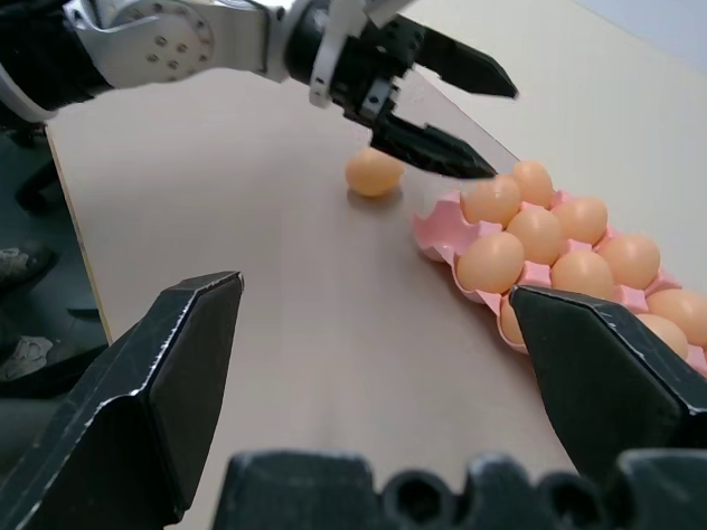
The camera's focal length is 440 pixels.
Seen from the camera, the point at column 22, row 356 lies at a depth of 1050 millimetres.
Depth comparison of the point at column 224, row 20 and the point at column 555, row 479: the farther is the point at column 224, row 20.
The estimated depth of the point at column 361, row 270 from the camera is 325 millimetres.
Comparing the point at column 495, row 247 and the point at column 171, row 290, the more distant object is the point at column 495, row 247.
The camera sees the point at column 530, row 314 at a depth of 96 millimetres.
